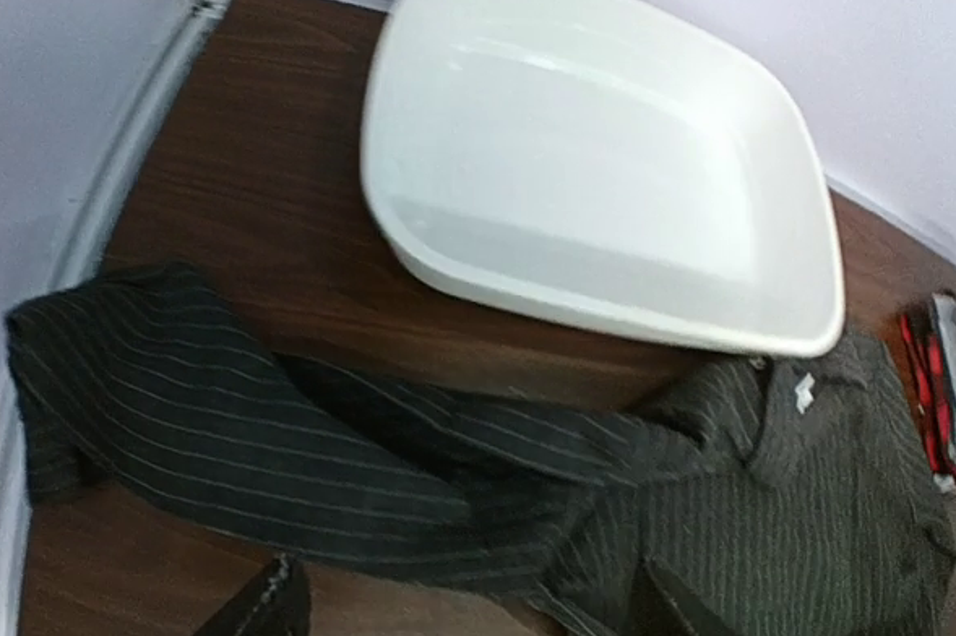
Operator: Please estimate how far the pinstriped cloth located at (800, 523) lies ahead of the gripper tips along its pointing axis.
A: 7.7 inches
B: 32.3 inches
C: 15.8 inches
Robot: A
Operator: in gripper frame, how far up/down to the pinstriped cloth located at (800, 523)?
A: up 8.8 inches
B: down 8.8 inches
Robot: B
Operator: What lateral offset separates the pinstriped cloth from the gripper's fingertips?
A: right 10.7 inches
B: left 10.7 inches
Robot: A
